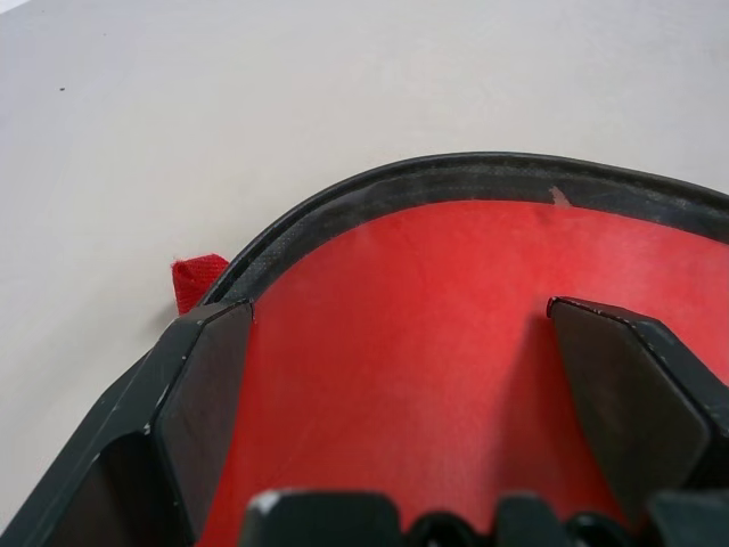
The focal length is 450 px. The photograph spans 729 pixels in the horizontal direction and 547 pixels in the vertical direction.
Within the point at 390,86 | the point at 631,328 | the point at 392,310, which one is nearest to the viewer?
the point at 631,328

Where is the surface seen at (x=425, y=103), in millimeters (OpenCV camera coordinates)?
(24, -68, 177)

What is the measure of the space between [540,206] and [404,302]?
49 millimetres

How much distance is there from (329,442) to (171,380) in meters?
0.039

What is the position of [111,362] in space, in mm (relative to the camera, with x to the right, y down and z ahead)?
(-67, 23, 117)

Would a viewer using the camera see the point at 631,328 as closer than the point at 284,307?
Yes

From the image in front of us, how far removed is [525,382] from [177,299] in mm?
88

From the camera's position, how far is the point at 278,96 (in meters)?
0.189

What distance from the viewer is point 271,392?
0.318ft

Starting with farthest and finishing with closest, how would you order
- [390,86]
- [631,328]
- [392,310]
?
[390,86] → [392,310] → [631,328]

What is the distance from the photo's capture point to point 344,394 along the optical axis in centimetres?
9.7

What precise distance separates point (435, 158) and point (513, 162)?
0.073 feet

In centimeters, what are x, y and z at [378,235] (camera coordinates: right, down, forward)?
(0.4, -1.1, 12.2)

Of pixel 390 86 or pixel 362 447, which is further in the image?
pixel 390 86

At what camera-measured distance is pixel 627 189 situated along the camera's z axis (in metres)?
0.124

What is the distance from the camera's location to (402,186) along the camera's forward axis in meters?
0.129

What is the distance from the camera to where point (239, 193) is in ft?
0.497

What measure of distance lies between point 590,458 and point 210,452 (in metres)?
0.069

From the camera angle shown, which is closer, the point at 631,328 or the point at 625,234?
the point at 631,328

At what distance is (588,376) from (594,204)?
0.057 m

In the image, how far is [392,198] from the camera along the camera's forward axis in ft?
0.417

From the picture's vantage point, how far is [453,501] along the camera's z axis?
8.5 centimetres

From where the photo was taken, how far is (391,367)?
100 mm
